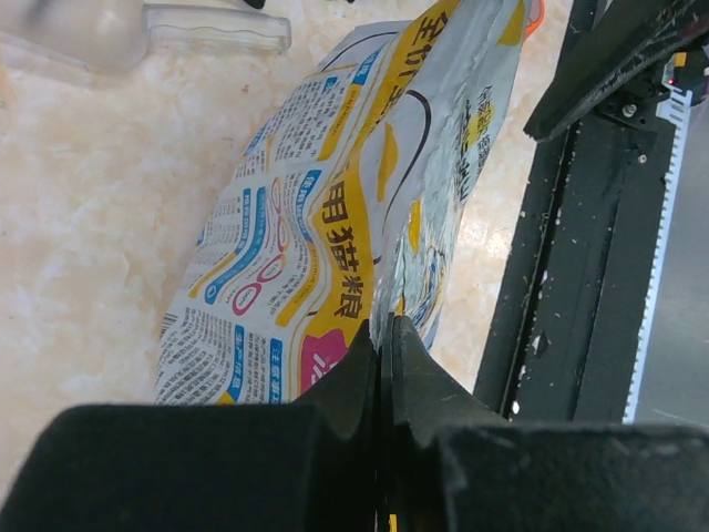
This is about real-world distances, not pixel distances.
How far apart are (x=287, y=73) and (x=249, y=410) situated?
44.1 cm

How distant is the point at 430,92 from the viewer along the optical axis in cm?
14.3

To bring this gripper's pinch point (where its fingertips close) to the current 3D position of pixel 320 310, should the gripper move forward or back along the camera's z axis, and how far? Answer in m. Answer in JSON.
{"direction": "forward", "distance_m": 0.024}

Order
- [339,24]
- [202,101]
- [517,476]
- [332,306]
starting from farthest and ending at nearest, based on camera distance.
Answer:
[339,24] > [202,101] > [332,306] > [517,476]

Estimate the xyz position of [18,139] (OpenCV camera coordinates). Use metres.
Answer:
(-0.259, -0.098, 0.386)

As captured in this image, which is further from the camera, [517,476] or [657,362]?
[657,362]

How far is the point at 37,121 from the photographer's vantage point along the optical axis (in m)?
0.39

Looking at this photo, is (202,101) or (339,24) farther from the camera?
(339,24)

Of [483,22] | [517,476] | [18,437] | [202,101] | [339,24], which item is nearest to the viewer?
[517,476]

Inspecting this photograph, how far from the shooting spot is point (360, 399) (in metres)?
0.08

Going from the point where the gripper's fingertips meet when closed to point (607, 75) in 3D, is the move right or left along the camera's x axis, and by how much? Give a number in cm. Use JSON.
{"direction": "right", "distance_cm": 7.1}

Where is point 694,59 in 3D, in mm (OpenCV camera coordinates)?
(390, -238, 518)

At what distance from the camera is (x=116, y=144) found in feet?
1.31

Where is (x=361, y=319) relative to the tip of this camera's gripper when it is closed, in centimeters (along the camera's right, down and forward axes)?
(-0.8, -0.2, 0.4)

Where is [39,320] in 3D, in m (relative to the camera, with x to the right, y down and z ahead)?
(-0.235, 0.041, 0.372)

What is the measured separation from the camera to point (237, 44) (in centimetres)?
42.9

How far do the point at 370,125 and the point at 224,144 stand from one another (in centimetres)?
25.9

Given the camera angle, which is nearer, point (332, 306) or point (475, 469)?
point (475, 469)

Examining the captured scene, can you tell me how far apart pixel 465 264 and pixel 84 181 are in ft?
1.07

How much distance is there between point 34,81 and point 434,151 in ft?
1.29

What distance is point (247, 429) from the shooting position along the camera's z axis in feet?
0.11

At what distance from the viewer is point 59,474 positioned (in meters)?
0.03

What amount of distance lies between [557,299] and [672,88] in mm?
289

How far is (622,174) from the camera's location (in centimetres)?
47.8

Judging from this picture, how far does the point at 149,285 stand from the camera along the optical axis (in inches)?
15.31

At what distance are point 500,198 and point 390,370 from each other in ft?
1.27

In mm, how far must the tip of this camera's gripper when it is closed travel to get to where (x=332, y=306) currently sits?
27
